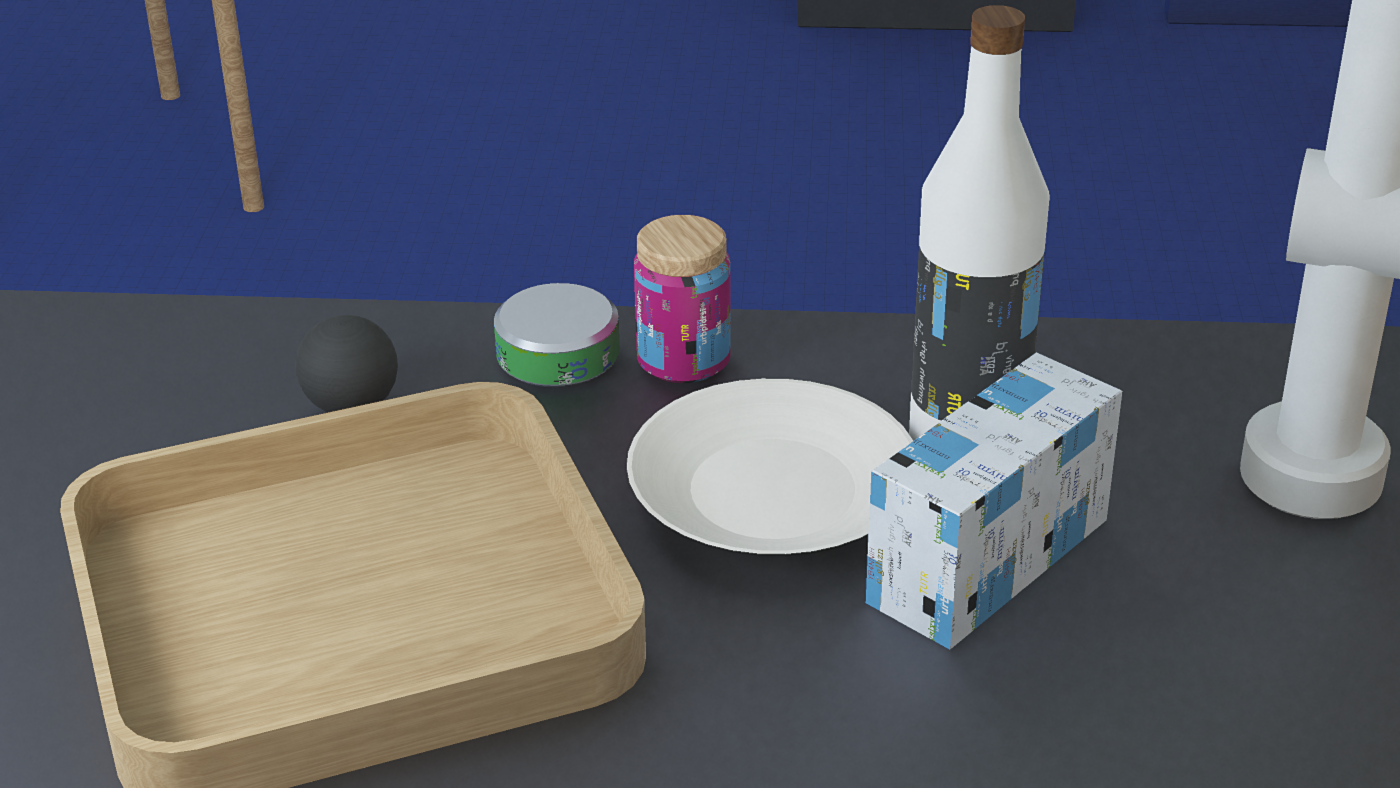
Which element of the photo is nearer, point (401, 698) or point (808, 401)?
point (401, 698)

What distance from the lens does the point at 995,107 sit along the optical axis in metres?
1.242

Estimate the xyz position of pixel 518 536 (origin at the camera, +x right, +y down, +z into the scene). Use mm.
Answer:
(-111, 87, 1319)

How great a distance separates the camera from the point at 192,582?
1.287m

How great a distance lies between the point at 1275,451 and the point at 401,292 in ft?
5.257

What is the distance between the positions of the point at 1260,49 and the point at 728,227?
0.968 metres

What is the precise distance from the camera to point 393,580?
4.220ft

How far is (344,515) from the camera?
52.69 inches

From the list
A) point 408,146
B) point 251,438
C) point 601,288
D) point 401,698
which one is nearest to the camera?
point 401,698

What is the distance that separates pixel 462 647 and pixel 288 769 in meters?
0.135

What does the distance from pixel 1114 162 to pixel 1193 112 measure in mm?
201

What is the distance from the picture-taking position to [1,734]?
1.186 meters

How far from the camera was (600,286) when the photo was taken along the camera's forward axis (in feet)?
9.017

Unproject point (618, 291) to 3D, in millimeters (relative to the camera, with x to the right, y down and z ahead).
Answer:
(-104, -130, 2738)

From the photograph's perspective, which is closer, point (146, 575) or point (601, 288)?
point (146, 575)

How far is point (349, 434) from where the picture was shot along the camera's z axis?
1365 mm

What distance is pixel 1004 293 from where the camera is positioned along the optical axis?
1290 mm
